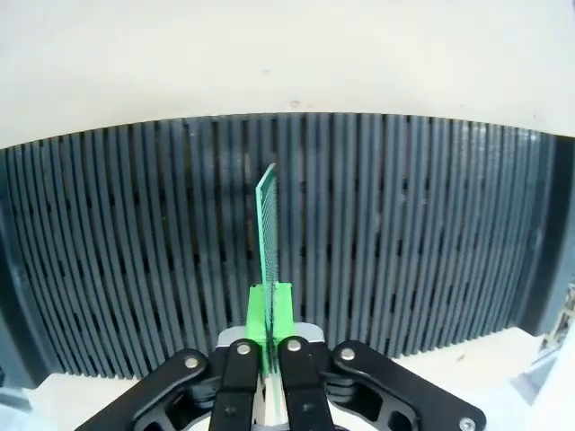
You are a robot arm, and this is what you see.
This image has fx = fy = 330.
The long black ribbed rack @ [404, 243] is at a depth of 0.203 m.
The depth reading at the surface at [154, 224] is 0.181 m.
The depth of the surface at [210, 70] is 0.177 m.
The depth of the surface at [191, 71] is 0.176 m.
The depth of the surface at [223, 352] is 0.105 m.
